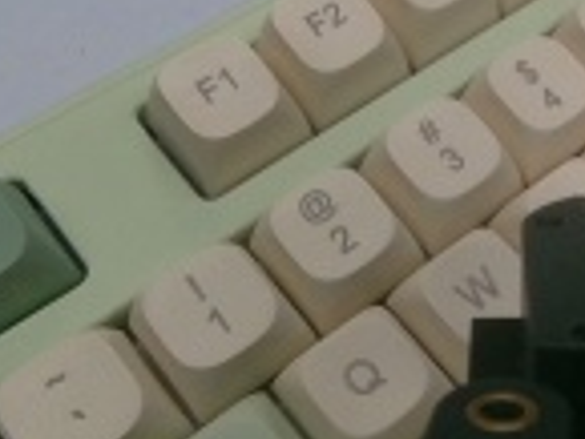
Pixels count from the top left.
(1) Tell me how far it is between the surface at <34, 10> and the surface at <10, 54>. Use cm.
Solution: 1.2 centimeters
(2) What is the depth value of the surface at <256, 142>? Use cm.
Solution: About 12.9 centimeters.
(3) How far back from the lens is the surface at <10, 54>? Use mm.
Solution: Somewhere near 192 millimeters.
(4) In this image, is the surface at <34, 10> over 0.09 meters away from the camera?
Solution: Yes
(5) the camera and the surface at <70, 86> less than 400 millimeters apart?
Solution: Yes
